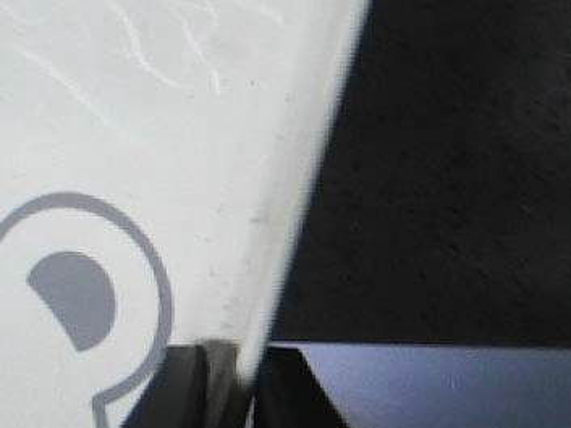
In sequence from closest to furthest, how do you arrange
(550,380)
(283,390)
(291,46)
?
(283,390) < (291,46) < (550,380)

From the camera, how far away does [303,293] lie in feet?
0.839

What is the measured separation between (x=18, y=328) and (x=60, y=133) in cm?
3.8

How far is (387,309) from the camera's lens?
0.245 m

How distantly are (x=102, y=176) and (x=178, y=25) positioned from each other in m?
0.030

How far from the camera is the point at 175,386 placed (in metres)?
0.100

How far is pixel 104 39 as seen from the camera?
141mm

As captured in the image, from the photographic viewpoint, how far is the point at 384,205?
0.818 feet

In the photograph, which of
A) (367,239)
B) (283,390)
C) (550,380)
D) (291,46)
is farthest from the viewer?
(367,239)

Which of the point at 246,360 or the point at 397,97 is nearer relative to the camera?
the point at 246,360

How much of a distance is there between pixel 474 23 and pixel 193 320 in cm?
15.3

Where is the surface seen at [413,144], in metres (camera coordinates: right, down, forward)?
(0.039, -0.021, 0.248)

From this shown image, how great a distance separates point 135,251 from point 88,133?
2.3 cm

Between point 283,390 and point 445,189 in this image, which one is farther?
point 445,189

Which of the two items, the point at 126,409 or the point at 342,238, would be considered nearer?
the point at 126,409

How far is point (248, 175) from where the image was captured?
13.7cm

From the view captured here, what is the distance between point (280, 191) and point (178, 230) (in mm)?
20

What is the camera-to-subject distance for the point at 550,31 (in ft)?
0.797

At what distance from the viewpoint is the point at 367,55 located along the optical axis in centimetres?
25.4

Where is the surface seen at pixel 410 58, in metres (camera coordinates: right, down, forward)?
(0.039, -0.048, 0.252)

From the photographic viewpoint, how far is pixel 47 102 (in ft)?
0.472

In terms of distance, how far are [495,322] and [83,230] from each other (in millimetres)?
135

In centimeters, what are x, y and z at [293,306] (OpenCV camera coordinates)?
(0.3, 2.9, 25.7)
